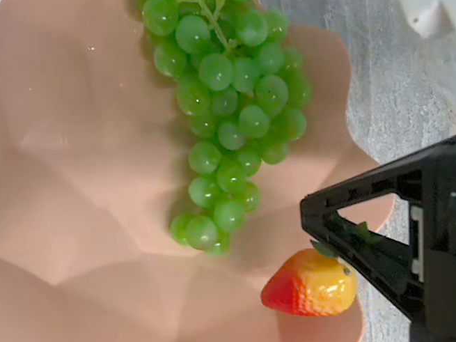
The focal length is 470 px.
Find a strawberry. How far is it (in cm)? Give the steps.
Pixel: (308, 286)
Endpoints: (276, 271), (350, 307)
Size in pixels = √((350 − 276)² + (307 − 271)²) = 82 px
Real size ≈ 3.9 cm
Depth = focal length × real size / size in pixels = 470 × 3.9 / 82 = 22.4 cm
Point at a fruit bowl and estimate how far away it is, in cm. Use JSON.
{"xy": [61, 150], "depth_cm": 25.3}
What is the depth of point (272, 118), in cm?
27.4
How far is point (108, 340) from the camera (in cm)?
22.5
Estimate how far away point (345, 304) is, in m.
0.225
